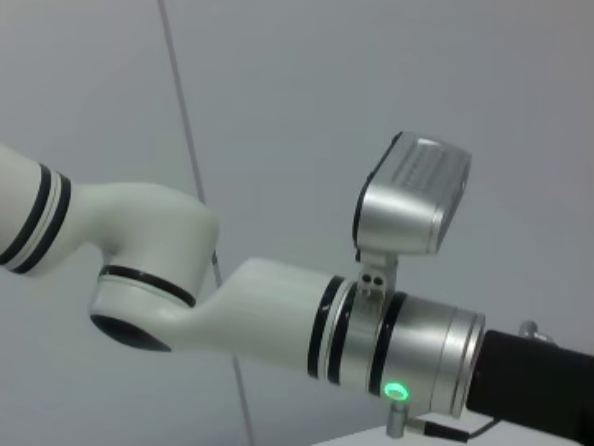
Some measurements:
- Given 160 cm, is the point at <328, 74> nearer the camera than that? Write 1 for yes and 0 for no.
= 1
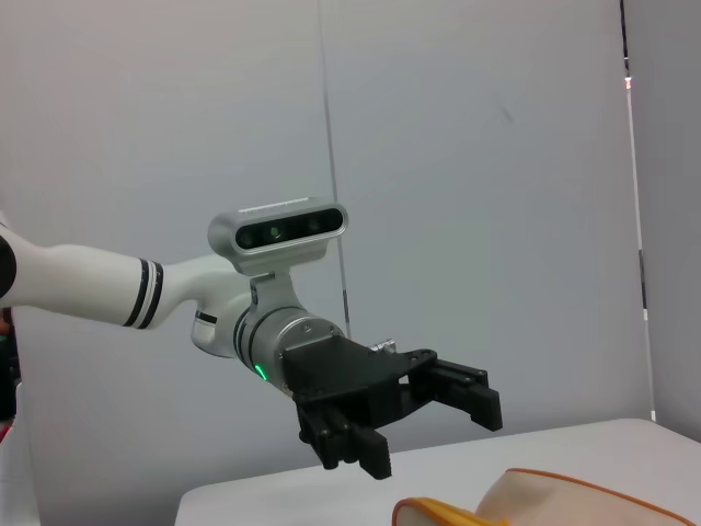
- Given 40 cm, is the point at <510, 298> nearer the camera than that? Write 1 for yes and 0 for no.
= 0
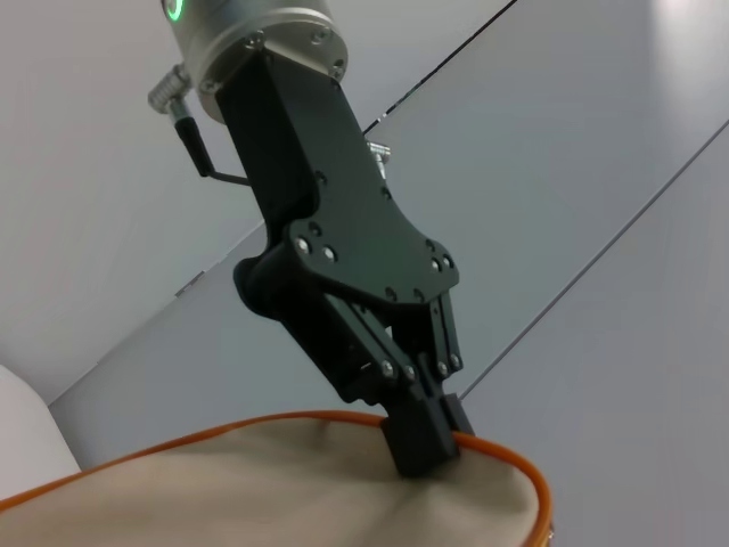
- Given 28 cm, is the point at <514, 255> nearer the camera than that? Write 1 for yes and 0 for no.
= 0
